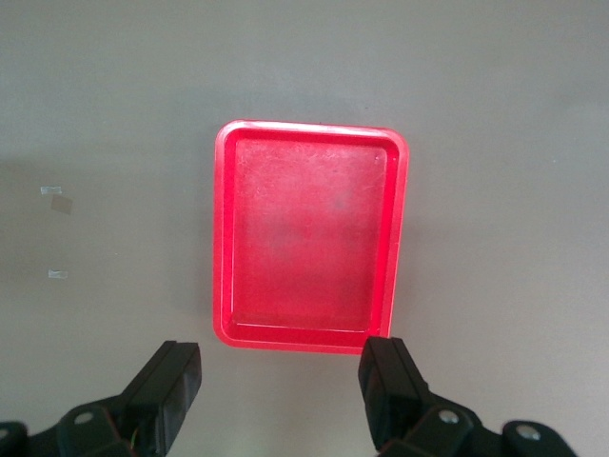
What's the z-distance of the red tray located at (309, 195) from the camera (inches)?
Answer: About 21.2 in.
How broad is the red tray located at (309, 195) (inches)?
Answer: About 10.3 in.
